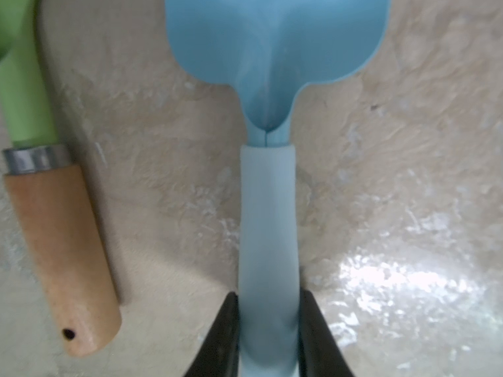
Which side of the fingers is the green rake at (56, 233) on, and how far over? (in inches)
About 3.2 inches left.
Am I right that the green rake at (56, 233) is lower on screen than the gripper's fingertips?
No.
